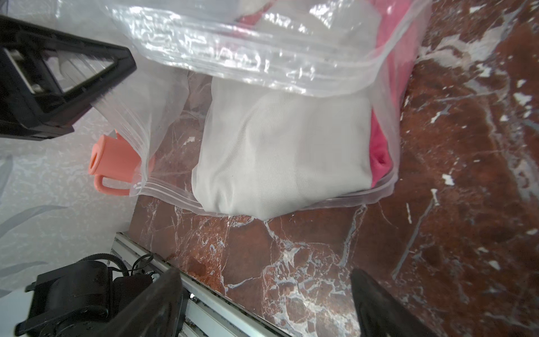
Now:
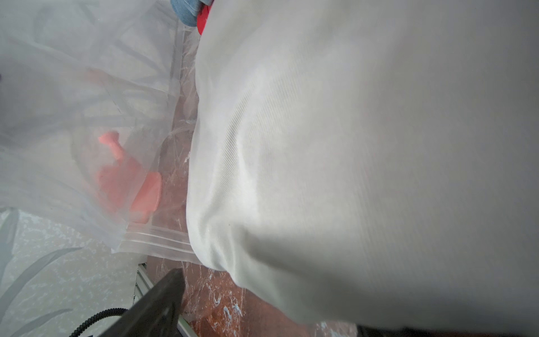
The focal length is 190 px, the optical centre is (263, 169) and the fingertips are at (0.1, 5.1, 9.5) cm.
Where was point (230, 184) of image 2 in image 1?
[237, 152]
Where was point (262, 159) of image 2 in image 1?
[259, 138]
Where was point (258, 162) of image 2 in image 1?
[257, 140]
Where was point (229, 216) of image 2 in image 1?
[233, 171]
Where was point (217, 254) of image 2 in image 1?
[220, 195]
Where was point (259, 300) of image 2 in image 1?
[239, 233]
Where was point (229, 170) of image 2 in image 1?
[239, 144]
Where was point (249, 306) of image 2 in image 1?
[231, 239]
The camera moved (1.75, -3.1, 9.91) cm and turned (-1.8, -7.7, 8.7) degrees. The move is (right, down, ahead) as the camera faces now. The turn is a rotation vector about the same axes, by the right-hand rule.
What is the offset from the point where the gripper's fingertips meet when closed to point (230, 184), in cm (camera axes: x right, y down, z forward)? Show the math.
In image 1: (237, 152)
Lens distortion: small, but non-square pixels can throw off triangulation
Depth ≈ 11.0 cm
Right of the camera = (x - centre x) · depth / focal length = (230 - 263) · 11.0 / 190 = -1.9 cm
Down from the camera = (y - centre y) · depth / focal length = (184 - 169) · 11.0 / 190 = 0.9 cm
Offset = (right, down, depth) - fingertips = (-1.9, 0.9, 11.0) - (0.1, 5.1, 9.5) = (-2.0, -4.2, 1.5) cm
Between the fingers? no
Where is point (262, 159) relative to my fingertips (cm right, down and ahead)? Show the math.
In image 1: (259, 138)
Lens distortion: small, but non-square pixels can throw off triangulation
Depth ≈ 8.6 cm
Right of the camera = (x - centre x) · depth / focal length = (262 - 263) · 8.6 / 190 = 0.0 cm
Down from the camera = (y - centre y) · depth / focal length = (159 - 169) · 8.6 / 190 = -0.5 cm
Offset = (right, down, depth) - fingertips = (0.0, -0.5, 8.6) - (0.1, 5.1, 9.5) = (-0.1, -5.6, -0.9) cm
Between the fingers? no
